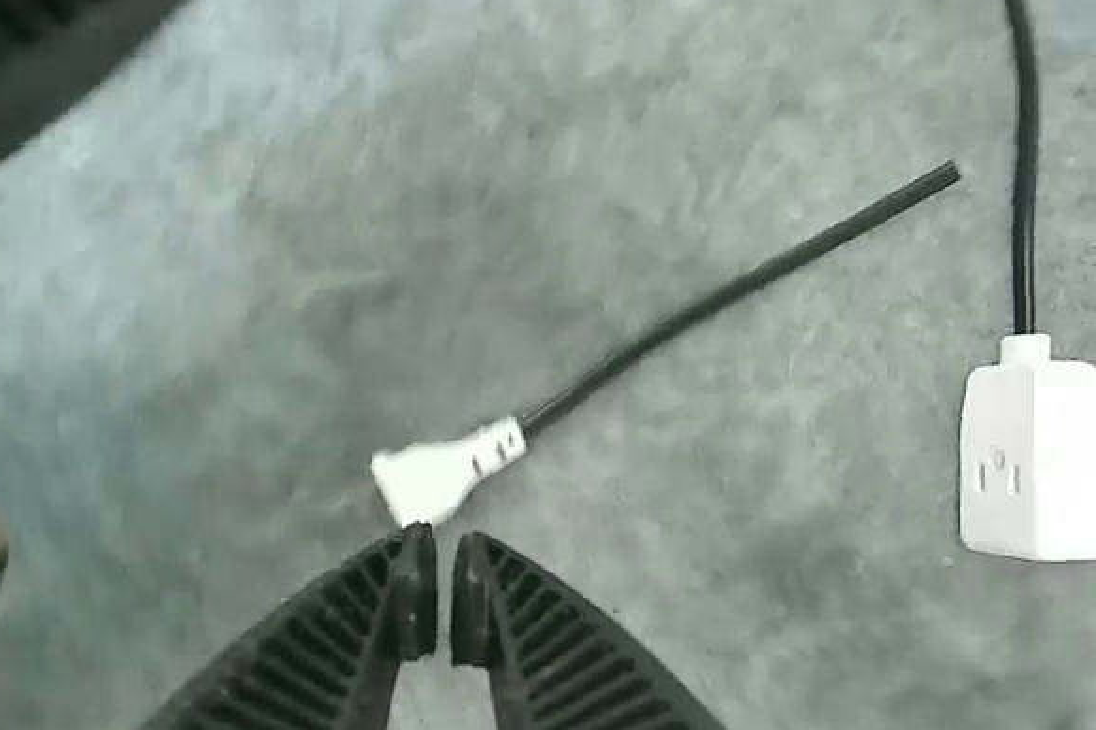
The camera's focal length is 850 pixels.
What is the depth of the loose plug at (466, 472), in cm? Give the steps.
Real size ≈ 3.9 cm
Opposite edges: (381, 495), (519, 458)
Size in pixels = sqrt((519 - 381)^2 + (495 - 458)^2) = 143 px
Depth = focal length * real size / size in pixels = 850 * 3.9 / 143 = 23.2 cm
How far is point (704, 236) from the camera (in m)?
0.230
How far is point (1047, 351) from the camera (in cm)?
22.0
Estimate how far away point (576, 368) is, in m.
0.229
